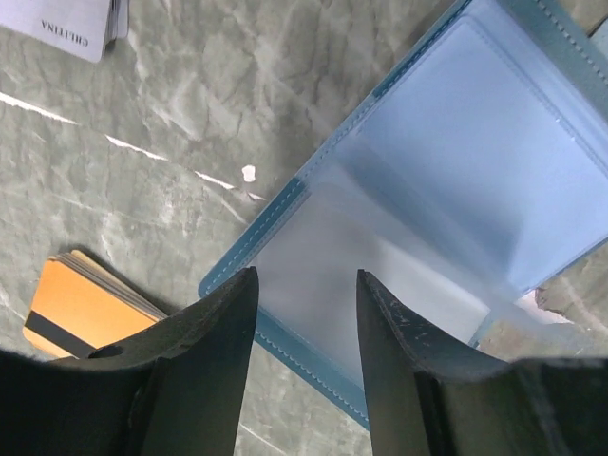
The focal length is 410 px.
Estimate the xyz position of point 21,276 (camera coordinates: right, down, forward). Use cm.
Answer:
(-14.3, 2.5, 21.2)

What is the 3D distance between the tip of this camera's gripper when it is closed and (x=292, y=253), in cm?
1.7

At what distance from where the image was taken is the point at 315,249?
16.2 cm

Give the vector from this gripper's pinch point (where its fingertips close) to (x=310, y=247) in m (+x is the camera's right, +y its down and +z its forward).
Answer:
(0.002, -0.011, 0.013)

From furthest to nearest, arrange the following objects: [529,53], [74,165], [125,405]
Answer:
[74,165]
[529,53]
[125,405]

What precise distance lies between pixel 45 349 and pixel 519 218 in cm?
23.3

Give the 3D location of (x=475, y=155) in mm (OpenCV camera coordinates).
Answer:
(63, -26, 146)

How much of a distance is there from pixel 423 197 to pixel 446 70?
0.148 feet

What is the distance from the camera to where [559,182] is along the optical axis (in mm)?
146

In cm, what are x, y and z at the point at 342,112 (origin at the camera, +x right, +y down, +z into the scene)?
(1.5, -4.4, 15.5)

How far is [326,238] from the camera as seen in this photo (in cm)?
16.1

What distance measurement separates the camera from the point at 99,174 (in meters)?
0.182

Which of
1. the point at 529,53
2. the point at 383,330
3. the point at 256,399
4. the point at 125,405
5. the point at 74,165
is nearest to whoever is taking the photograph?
the point at 125,405

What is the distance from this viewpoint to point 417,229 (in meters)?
0.158

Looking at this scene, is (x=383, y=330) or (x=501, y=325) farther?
(x=501, y=325)

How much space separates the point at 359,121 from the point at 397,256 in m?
0.055

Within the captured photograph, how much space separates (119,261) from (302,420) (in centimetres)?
12.5

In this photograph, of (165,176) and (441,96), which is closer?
(441,96)

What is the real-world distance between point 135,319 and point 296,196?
0.337 ft

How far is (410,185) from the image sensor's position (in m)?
0.153

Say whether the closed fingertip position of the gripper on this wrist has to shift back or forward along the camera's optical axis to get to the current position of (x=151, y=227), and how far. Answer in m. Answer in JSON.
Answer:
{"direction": "forward", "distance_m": 0.038}

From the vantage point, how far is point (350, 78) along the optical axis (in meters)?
0.149

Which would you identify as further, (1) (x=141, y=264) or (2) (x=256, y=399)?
(2) (x=256, y=399)

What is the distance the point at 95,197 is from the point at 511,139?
0.569 feet

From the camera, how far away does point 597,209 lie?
0.486ft

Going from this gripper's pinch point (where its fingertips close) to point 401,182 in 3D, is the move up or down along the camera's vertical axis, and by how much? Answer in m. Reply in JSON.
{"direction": "up", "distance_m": 0.035}

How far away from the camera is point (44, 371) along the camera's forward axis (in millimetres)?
39
